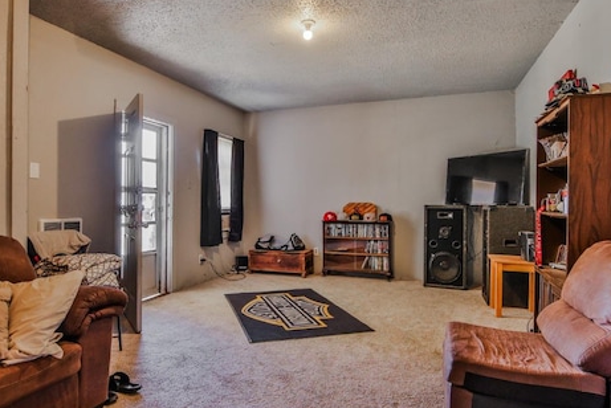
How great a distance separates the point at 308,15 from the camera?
3.10 meters

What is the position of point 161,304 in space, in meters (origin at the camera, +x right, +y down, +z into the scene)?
(-1.52, 1.04, 4.08)

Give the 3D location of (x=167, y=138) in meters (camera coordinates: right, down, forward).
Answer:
(-1.63, -0.77, 4.56)

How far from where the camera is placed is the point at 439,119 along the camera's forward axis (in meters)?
5.50

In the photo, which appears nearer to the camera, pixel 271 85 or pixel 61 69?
pixel 61 69

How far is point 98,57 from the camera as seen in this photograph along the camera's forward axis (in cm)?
353

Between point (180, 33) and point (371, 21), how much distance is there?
1623 millimetres

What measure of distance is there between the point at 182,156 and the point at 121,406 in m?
3.21

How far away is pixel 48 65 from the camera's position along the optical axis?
305 centimetres

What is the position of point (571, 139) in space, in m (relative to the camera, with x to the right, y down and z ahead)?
(1.44, -0.35, 2.24)

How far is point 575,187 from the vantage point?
2.23 metres

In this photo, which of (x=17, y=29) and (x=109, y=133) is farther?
(x=109, y=133)

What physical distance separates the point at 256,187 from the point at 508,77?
371 centimetres

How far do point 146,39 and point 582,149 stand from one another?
11.1ft

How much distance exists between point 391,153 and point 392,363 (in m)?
3.55

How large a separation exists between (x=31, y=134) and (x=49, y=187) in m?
0.43

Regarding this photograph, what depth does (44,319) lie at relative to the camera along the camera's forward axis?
1718 mm

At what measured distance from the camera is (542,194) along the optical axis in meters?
2.96

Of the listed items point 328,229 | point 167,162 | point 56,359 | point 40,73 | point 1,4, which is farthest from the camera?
point 328,229

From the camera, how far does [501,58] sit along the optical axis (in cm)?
411

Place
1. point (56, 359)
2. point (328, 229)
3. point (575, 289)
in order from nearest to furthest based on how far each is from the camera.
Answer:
point (56, 359)
point (575, 289)
point (328, 229)

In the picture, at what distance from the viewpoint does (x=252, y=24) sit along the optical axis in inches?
127

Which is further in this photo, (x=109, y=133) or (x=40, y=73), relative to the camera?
(x=109, y=133)
